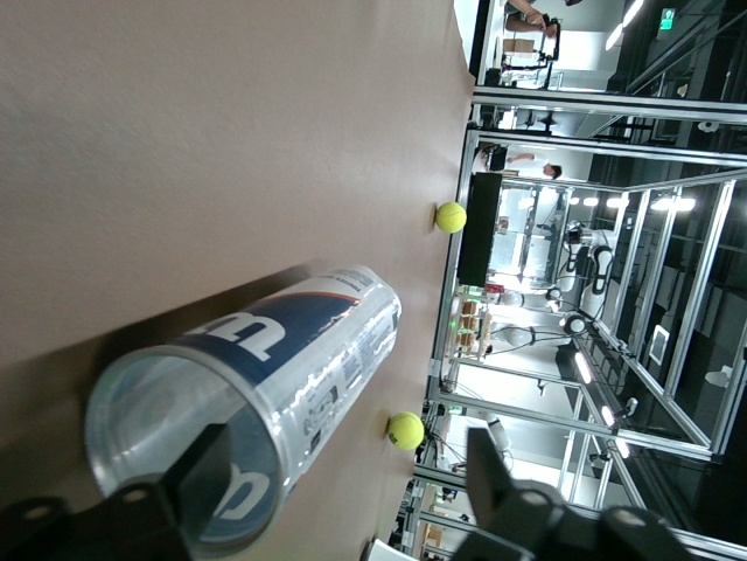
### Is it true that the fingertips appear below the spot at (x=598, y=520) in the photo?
no

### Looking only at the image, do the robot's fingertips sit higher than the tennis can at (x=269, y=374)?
no

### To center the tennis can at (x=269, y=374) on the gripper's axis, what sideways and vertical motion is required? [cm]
left 2.7 and up 3.2

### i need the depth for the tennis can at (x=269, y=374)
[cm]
15.8

